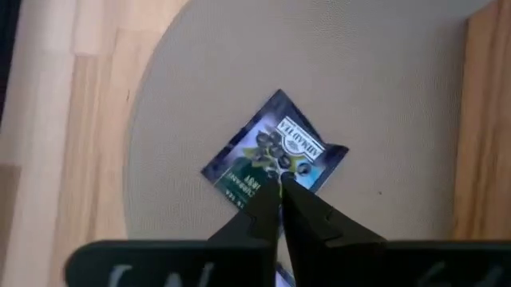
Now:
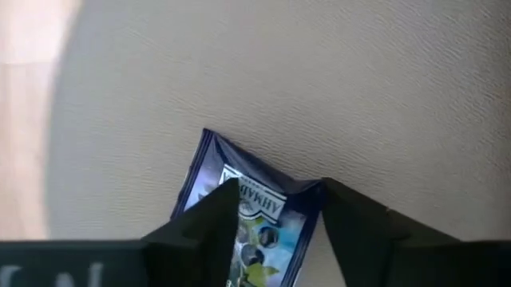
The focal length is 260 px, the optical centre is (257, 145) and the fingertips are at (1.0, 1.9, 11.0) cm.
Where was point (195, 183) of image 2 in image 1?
[258, 123]
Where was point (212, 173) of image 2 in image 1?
[274, 119]
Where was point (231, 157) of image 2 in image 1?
[291, 113]
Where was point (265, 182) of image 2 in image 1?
[313, 135]
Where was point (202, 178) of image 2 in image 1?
[264, 121]
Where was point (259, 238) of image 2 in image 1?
[298, 169]
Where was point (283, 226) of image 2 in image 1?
[315, 165]
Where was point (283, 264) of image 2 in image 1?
[306, 186]
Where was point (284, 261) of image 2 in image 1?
[307, 185]
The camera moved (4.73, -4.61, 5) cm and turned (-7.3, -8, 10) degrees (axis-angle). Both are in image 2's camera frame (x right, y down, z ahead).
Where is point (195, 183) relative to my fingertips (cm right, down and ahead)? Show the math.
Same point in image 1: (258, 123)
Lens distortion: small
With the camera's turn undone = (258, 123) rotated by (7.3, 8, -10) degrees = (288, 86)
Shift in y = 86 − 183 = -97 px
Pixels from centre = 86 − 145 = -59 px
Depth = (focal length × move down − pixels from centre × move ahead) / shift = (260 × (-4.61) − (-59) × 5) / (-97) = (-1198.6 − (-295)) / (-97) = -903.6 / (-97) = 9.3 cm
Right of the camera = (x − centre x) × depth / focal length = (195 − 257) × 9.3 / 260 = -2.2 cm
Down from the camera = (y − centre y) × depth / focal length = (183 − 145) × 9.3 / 260 = 1.4 cm
From the fingertips = (right, down, depth) − fingertips = (-2.2, 1.4, 9.3) − (1.0, 1.9, 11.0) = (-3.2, -0.5, -1.7) cm
If I closed now, would that point be between the fingertips? maybe
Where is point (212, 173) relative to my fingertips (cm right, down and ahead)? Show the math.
Same point in image 1: (274, 119)
Lens distortion: small
With the camera's turn undone = (274, 119) rotated by (7.3, 8, -10) degrees = (304, 78)
Shift in y = 78 − 173 = -95 px
Pixels from centre = 78 − 145 = -67 px
Depth = (focal length × move down − pixels from centre × move ahead) / shift = (260 × (-4.61) − (-67) × 5) / (-95) = (-1198.6 − (-335)) / (-95) = -863.6 / (-95) = 9.1 cm
Right of the camera = (x − centre x) × depth / focal length = (212 − 257) × 9.1 / 260 = -1.6 cm
Down from the camera = (y − centre y) × depth / focal length = (173 − 145) × 9.1 / 260 = 1.0 cm
From the fingertips = (right, down, depth) − fingertips = (-1.6, 1.0, 9.1) − (1.0, 1.9, 11.0) = (-2.6, -0.9, -1.9) cm
If I closed now, would that point be between the fingertips? maybe
